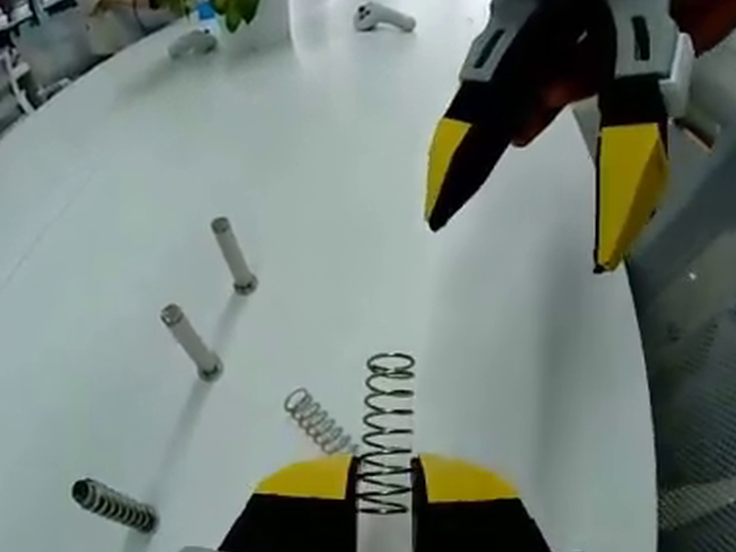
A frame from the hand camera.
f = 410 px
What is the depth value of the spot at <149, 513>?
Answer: 171 mm.
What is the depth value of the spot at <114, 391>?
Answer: 231 mm.
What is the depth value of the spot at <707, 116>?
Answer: 794 mm.
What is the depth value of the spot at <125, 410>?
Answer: 220 mm.
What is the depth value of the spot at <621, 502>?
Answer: 159 mm.
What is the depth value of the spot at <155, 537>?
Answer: 168 mm.
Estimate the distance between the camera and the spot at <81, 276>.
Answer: 308 mm.
